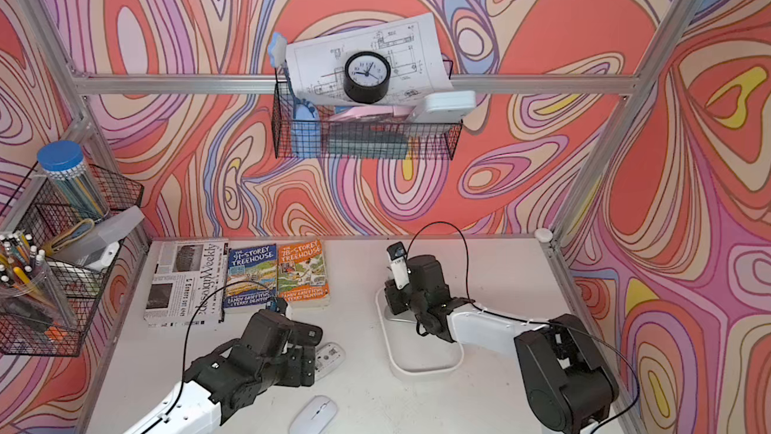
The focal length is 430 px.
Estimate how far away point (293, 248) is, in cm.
116.5
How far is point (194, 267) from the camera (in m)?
1.11
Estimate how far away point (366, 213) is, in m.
1.21
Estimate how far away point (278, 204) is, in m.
1.18
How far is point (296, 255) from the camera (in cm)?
115.1
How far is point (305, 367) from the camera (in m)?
0.73
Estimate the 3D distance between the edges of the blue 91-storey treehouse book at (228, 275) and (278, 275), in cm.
13.0
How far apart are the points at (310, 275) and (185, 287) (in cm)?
31.1
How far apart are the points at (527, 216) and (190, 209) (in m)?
0.94
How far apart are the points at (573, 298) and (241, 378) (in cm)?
95.1
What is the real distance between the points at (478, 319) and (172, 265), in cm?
78.2
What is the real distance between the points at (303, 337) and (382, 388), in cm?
21.5
